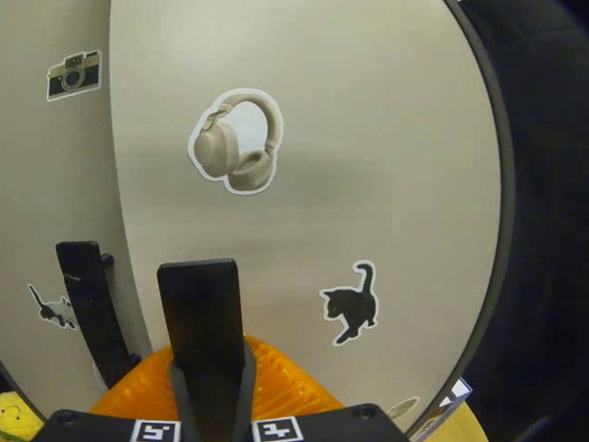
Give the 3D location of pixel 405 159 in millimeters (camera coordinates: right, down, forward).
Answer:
(59, -34, 141)

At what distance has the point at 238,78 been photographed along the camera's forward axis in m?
0.116

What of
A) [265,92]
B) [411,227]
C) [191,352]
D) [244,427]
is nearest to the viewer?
[244,427]

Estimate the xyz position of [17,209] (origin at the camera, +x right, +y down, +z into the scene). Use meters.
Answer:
(-0.228, -0.009, 0.163)

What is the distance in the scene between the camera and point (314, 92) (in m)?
0.125

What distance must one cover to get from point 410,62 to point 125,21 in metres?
0.152

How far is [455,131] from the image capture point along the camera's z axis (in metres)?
0.142

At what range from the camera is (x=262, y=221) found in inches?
5.21

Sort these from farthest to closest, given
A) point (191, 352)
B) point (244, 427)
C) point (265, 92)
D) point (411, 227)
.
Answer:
point (411, 227) → point (265, 92) → point (191, 352) → point (244, 427)

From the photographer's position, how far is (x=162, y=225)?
121 mm

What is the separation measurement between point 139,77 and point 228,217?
0.283ft

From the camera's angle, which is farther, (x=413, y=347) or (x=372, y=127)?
(x=413, y=347)

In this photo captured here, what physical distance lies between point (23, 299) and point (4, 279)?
30 millimetres

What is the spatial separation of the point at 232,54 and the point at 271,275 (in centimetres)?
12.0

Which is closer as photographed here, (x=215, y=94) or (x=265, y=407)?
(x=265, y=407)

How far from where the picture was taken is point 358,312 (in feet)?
0.509

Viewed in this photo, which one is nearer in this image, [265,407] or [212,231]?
[265,407]

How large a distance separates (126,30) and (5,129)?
0.579ft

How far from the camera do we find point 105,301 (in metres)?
0.131

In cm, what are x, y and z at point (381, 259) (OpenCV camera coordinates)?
(4.7, 2.3, 15.0)

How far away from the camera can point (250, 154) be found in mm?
125

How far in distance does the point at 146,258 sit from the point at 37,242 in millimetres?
150

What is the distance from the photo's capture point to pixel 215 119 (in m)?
0.117
